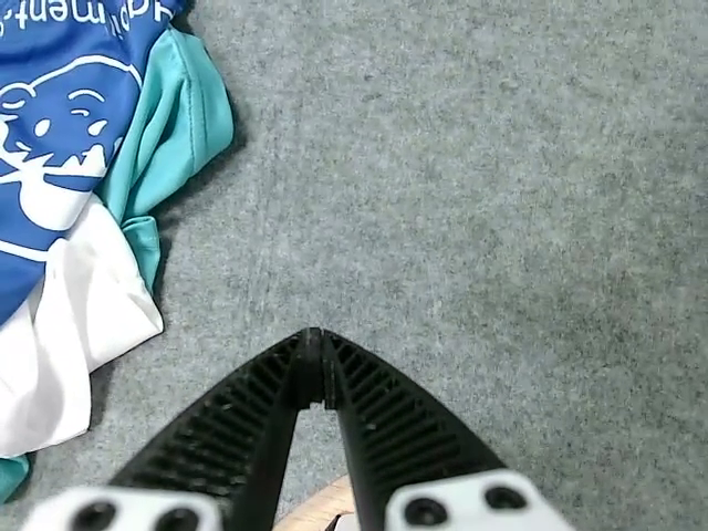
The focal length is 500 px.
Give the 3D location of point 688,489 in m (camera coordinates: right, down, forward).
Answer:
(0.162, 0.106, 0.232)

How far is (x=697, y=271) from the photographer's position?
250 millimetres

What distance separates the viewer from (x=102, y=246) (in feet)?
0.885

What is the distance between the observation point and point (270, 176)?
291mm

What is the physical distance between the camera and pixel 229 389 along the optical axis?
4.16 inches

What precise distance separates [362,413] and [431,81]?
0.237 m

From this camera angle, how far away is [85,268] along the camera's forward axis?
0.268 metres

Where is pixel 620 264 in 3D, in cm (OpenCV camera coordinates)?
(14.2, 0.2, 25.6)

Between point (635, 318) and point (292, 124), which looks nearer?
point (635, 318)

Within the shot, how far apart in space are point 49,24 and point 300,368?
0.285 metres

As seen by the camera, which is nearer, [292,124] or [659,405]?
[659,405]

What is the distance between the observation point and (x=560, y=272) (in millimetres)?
259

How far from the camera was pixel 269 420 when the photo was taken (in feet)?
0.320

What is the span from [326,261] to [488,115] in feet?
0.398

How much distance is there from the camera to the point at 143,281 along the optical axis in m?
0.278

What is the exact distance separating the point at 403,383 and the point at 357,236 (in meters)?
0.174

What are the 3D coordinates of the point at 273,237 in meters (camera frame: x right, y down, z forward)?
(-0.038, -0.014, 0.284)

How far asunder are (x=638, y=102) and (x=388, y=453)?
0.867 feet

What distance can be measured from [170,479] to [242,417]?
0.019 metres

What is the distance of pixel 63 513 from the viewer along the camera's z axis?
72mm
